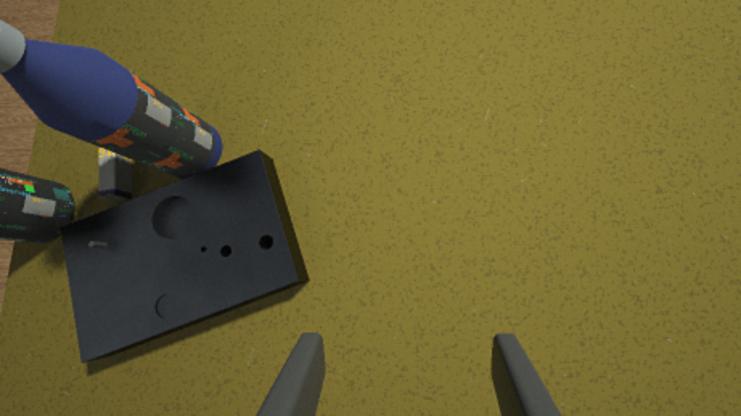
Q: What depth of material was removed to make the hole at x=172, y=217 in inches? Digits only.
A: 0.4
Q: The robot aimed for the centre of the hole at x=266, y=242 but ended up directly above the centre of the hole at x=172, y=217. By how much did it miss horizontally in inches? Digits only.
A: 3.8
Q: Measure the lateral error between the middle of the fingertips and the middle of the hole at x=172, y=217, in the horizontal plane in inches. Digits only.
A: 9.8
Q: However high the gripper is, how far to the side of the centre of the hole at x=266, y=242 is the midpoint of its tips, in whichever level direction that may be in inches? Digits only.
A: 6.0
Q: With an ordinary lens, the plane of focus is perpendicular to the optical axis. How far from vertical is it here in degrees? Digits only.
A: 75
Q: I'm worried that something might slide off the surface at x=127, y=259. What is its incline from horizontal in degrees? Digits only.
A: 0
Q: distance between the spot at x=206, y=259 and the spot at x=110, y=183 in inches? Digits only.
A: 5.4
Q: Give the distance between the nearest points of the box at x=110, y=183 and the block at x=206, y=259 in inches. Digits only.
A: 0.6
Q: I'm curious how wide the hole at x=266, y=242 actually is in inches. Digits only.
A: 0.5
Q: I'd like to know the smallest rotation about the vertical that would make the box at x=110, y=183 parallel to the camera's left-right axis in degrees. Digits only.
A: 82
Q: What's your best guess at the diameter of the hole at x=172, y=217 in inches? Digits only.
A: 1.6
